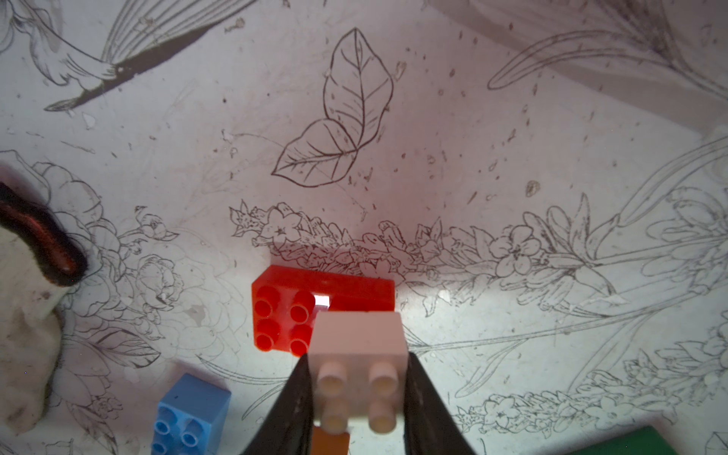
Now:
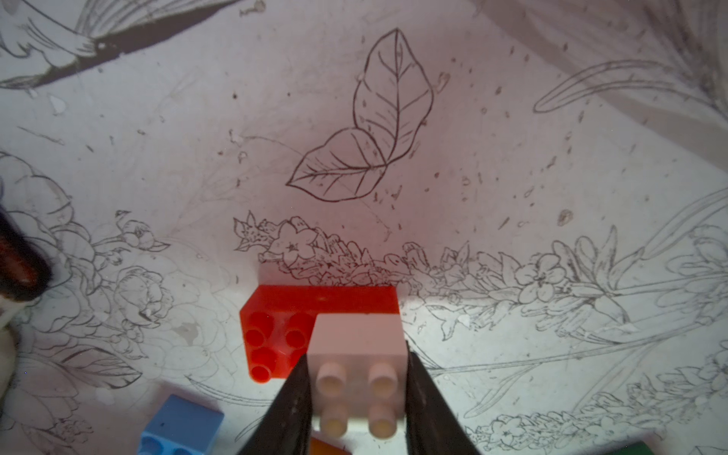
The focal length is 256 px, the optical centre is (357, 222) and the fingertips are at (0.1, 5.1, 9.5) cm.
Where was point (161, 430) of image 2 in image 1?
[175, 402]
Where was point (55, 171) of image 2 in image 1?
[88, 175]
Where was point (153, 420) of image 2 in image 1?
[168, 393]
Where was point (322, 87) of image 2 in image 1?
[295, 86]
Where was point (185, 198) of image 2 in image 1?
[189, 192]
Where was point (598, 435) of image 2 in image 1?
[600, 418]
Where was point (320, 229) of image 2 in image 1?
[303, 213]
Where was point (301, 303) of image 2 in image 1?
[293, 283]
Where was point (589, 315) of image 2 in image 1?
[571, 287]
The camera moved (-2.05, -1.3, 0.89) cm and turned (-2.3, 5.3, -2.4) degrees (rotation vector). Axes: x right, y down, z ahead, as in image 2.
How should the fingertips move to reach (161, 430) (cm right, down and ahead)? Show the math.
Same point in image 1: (175, 402)
Lens distortion: small
Corrected for the turn = (175, 402) rotated by (2.3, -5.3, 2.4) degrees = (135, 391)
Shift in y = 391 - 430 = -39 px
Pixels from centre = 391 - 222 = 169 px
Depth = (focal length * move down - pixels from centre * move ahead) / shift = (256 * (-1.3) - 169 * 0.89) / (-39) = (-332.8 - 150.41) / (-39) = -483.21 / (-39) = 12.4 cm
Right of the camera: about -9.5 cm
Down from the camera: about 9.4 cm
Offset = (right, down, depth) - fingertips = (-9.5, 9.4, 12.4) - (0.1, 5.1, 9.5) = (-9.6, 4.3, 2.9) cm
Between the fingers? no
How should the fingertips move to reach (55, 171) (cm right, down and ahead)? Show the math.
Same point in image 1: (88, 175)
Lens distortion: small
Corrected for the turn = (88, 175) rotated by (2.3, -5.3, 2.4) degrees = (32, 145)
Shift in y = 145 - 171 = -26 px
Pixels from centre = 145 - 222 = -77 px
Depth = (focal length * move down - pixels from centre * move ahead) / shift = (256 * (-1.3) - (-77) * 0.89) / (-26) = (-332.8 - (-68.53)) / (-26) = -264.27 / (-26) = 10.2 cm
Right of the camera = (x - centre x) * depth / focal length = (55 - 357) * 10.2 / 256 = -12.0 cm
Down from the camera = (y - centre y) * depth / focal length = (171 - 222) * 10.2 / 256 = -2.0 cm
Offset = (right, down, depth) - fingertips = (-12.0, -2.0, 10.2) - (0.1, 5.1, 9.5) = (-12.1, -7.1, 0.7) cm
Between the fingers? no
